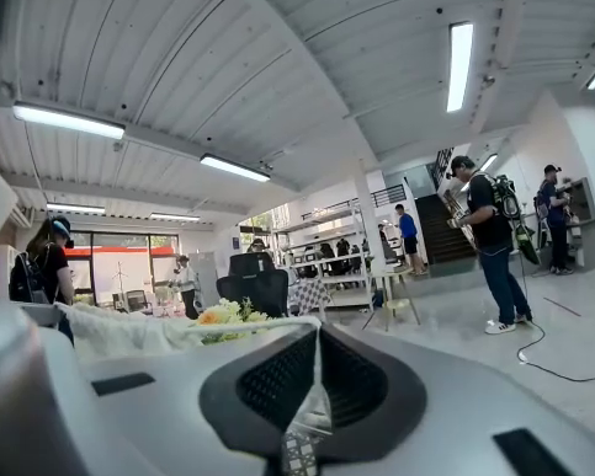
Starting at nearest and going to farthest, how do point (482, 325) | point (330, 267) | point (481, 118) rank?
point (482, 325)
point (481, 118)
point (330, 267)

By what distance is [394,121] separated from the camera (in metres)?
2.307

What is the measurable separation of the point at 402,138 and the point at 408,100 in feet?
3.216

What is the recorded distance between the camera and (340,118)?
2.266 meters

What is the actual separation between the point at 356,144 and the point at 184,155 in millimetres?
2700

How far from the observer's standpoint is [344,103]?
70.39 inches

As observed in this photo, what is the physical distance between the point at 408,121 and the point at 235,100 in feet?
8.244

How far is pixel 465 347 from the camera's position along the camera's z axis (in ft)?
3.799

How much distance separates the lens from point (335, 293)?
12.572ft

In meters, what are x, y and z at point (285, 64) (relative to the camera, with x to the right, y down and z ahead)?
(-0.172, -1.680, 1.410)

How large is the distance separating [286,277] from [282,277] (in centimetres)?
2.8

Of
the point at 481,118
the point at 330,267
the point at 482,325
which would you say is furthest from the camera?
the point at 330,267

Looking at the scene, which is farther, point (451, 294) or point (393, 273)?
point (451, 294)

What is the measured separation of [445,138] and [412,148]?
2.248 ft

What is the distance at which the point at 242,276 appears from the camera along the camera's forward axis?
1.280 meters

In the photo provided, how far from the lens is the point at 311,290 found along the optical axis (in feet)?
8.144

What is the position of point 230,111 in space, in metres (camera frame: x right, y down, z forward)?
(-0.828, -1.492, 1.922)

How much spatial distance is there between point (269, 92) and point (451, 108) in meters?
2.165

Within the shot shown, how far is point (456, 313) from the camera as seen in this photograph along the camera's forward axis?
6.045 ft

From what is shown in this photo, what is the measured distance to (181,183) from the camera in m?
3.334

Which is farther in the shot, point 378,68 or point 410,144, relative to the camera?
point 410,144

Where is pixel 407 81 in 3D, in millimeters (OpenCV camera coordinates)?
(1258, -1893, 1573)

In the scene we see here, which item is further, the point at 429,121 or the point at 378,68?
the point at 429,121
